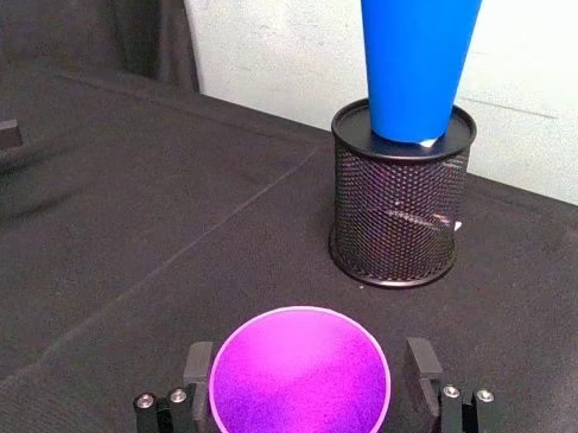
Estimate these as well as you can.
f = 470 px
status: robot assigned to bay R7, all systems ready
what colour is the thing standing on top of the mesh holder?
it's bright blue.
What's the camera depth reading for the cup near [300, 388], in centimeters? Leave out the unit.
17.5
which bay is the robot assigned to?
bay R7
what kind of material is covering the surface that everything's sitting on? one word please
fabric
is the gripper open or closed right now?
it's open, with its fingers spread apart.
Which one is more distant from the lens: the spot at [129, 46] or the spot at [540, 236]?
spot at [129, 46]
